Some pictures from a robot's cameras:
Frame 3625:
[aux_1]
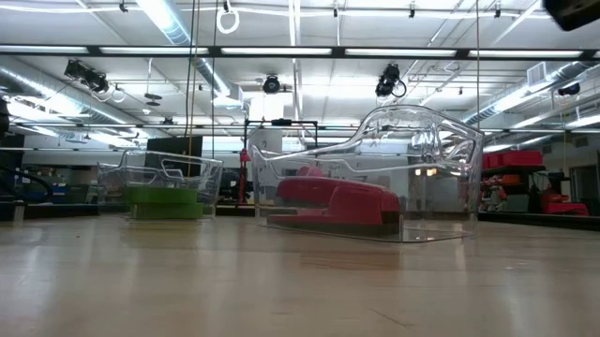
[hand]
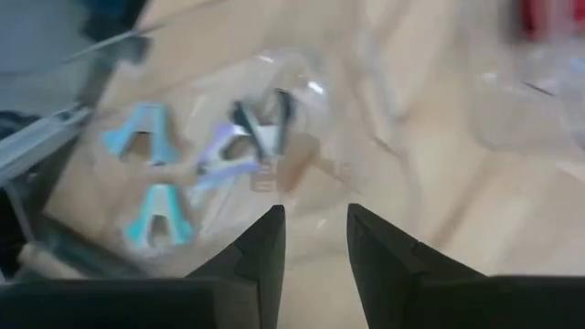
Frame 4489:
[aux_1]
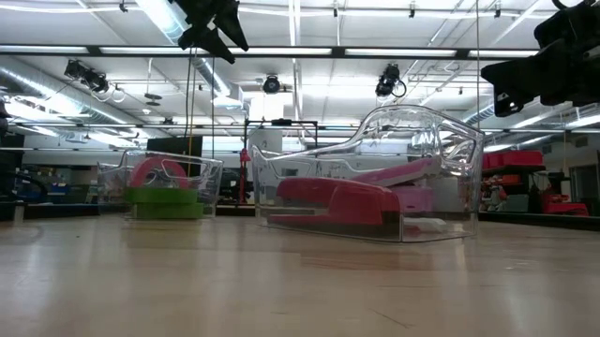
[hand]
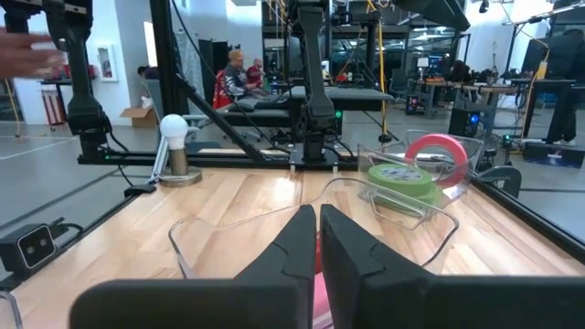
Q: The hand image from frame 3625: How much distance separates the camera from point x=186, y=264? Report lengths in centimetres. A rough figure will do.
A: That's 27 cm.
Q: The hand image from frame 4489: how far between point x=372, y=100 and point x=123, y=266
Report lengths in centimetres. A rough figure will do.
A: I get 109 cm.
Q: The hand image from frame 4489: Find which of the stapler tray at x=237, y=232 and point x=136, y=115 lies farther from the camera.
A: Point x=136, y=115 is further.
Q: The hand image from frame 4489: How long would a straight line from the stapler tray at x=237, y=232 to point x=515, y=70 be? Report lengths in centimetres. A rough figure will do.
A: They're about 559 cm apart.
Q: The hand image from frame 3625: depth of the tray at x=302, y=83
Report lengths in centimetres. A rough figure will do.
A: About 26 cm from the camera.
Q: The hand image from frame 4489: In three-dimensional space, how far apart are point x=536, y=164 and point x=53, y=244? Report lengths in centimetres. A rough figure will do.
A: Around 466 cm, point to point.
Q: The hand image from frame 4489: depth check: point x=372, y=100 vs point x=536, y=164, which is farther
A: Point x=536, y=164 is deeper.
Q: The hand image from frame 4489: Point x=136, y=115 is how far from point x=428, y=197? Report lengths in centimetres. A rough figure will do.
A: They're about 577 cm apart.
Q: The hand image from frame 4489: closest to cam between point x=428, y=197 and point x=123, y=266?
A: That's point x=123, y=266.
